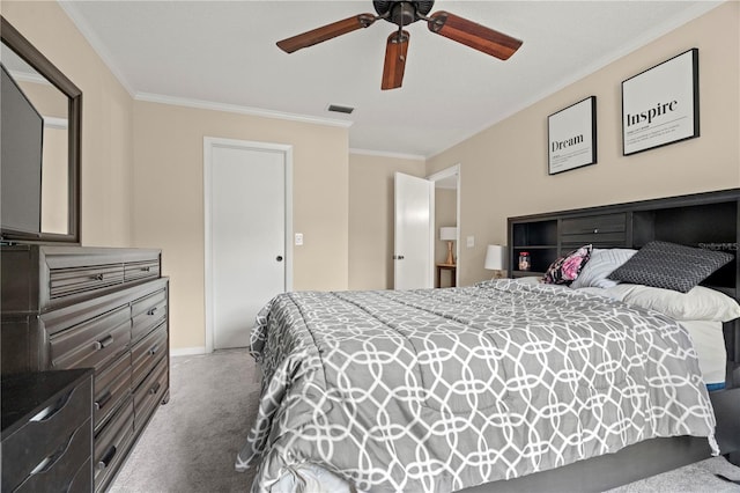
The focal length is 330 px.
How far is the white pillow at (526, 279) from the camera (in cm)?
253.1
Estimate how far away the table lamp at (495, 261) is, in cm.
332.6
